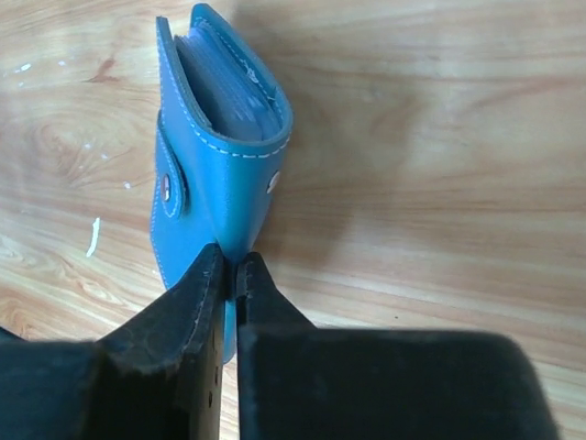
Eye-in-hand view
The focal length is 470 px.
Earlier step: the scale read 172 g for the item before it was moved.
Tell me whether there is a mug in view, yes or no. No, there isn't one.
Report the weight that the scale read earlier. 172 g
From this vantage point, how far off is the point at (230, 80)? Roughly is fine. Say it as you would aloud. one hundred thirty-one millimetres
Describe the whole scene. A dark gripper is pinching a blue card holder with pale stitching and a snap strap. Behind it is a light wood-grain surface with a few small white marks.
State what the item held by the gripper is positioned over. The blue wallet is over a wooden surface.
